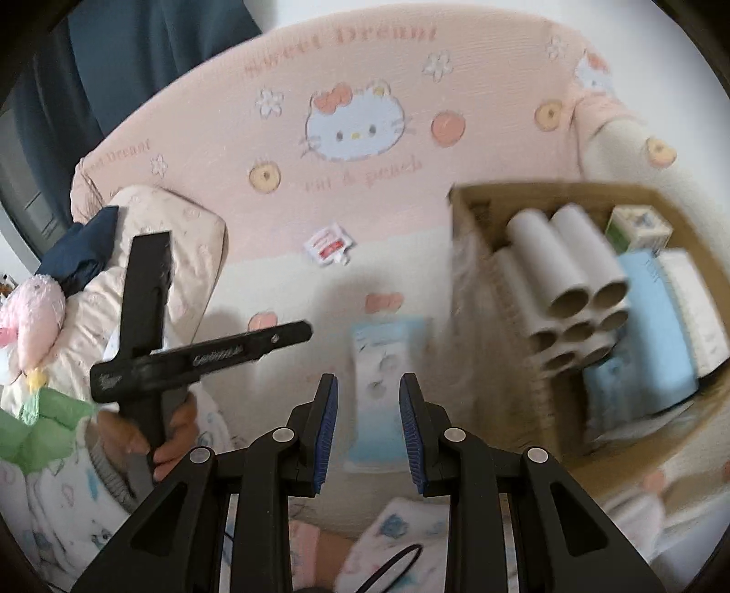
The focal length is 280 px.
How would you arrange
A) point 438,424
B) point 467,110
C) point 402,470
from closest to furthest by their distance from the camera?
point 438,424 → point 402,470 → point 467,110

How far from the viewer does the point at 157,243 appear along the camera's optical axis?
6.25 inches

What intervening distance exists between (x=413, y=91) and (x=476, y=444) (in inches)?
20.95

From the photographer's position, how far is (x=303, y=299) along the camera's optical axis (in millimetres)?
451

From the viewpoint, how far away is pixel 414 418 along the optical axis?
0.088 metres

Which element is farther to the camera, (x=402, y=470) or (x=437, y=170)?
(x=437, y=170)

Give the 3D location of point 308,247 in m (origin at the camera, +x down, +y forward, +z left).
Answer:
(-0.112, 0.514, 0.093)

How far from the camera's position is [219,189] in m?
0.510

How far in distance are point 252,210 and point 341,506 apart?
21.36 inches

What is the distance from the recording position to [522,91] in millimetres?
345

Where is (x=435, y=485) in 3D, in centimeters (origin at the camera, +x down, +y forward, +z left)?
(5.0, 6.6, -2.2)

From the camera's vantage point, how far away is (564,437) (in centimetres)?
23.2

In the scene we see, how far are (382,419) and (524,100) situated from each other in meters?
0.587

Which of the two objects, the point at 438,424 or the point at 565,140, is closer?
the point at 438,424

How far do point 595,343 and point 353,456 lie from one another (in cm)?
27.9

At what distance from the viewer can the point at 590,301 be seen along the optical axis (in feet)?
0.593

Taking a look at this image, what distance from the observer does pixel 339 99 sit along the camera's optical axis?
40.3cm
